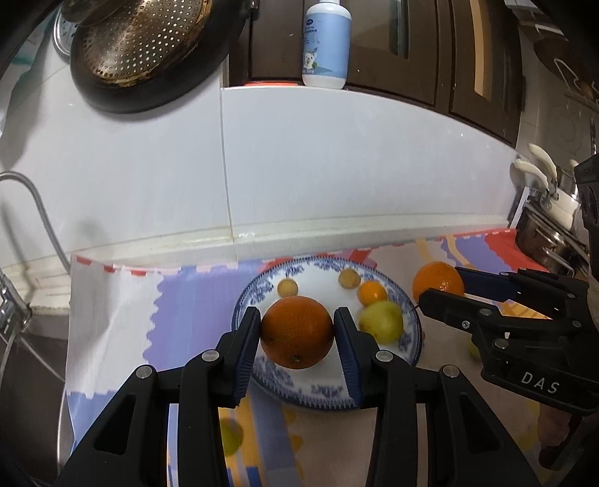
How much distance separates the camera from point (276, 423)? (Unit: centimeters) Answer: Around 16.5 centimeters.
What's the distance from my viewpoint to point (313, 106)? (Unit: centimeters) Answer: Around 23.6 centimeters.
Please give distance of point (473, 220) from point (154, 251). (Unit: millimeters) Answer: Around 627 millimeters.
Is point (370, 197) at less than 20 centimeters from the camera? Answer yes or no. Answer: No.
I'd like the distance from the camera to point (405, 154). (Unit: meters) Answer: Around 0.297 meters.
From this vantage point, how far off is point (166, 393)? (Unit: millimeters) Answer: Around 63 millimeters.
